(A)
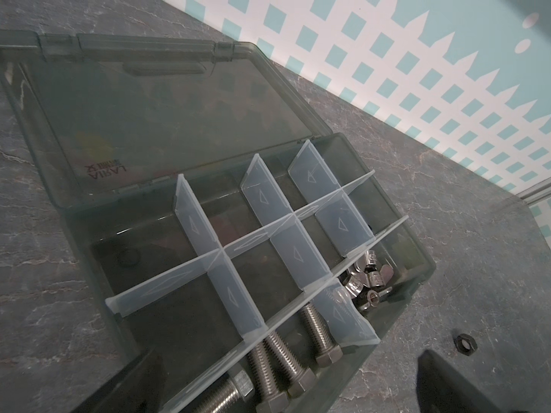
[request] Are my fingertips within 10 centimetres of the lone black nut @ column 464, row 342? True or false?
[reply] False
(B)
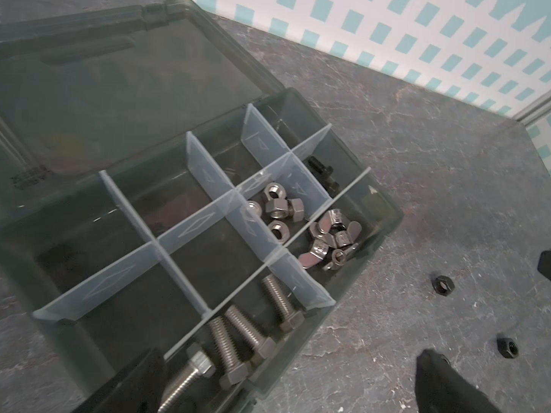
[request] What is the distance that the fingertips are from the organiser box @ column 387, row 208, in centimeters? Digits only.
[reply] 25
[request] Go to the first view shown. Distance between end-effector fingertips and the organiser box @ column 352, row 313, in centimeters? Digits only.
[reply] 13
